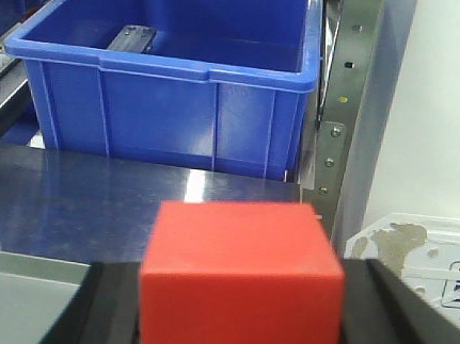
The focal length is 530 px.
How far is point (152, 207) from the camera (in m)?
0.573
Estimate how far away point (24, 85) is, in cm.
81.1
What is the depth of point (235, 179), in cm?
63.0
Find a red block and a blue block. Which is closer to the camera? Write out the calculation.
Red block: pixel (241, 278), depth ≈ 8.2 cm
Blue block: pixel (213, 99), depth ≈ 60.0 cm
Comparison: 8.2 < 60.0
Closer: red block
